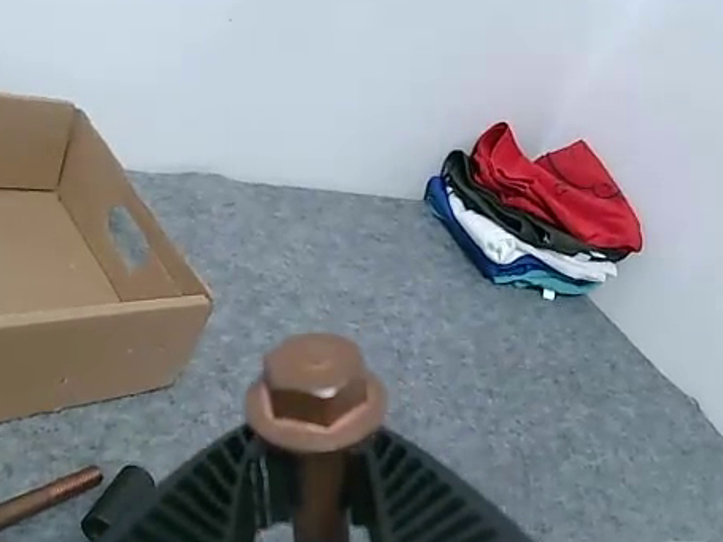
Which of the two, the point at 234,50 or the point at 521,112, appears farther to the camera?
the point at 521,112

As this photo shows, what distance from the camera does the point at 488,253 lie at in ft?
2.239

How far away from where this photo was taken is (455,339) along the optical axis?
1.922 ft

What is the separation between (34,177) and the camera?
0.470 m

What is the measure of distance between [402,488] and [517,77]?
677 millimetres

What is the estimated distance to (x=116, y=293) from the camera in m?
0.438

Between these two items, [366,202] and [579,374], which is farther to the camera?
[366,202]

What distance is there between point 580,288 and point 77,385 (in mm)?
540

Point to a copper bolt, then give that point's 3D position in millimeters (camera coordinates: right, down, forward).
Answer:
[315,388], at (-7, 17, 105)

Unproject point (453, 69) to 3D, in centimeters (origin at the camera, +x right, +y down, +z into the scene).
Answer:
(8.5, -18.6, 67.3)

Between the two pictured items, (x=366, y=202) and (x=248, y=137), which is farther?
(x=366, y=202)

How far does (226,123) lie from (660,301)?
0.456 meters

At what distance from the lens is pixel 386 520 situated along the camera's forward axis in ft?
0.312

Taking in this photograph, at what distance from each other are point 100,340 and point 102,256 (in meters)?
0.128

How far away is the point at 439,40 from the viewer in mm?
642

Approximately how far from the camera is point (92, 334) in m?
0.326

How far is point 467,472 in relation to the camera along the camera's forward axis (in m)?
0.463

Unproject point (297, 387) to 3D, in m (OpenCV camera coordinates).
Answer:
(-0.009, 0.017, 0.105)
